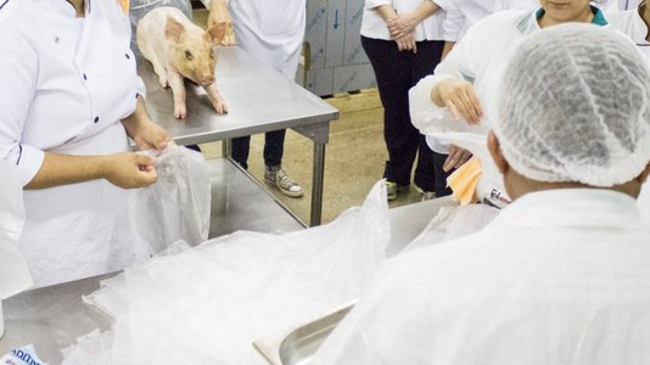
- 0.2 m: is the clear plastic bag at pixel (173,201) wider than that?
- Yes.
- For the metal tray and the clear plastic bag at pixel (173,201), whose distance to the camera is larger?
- The clear plastic bag.
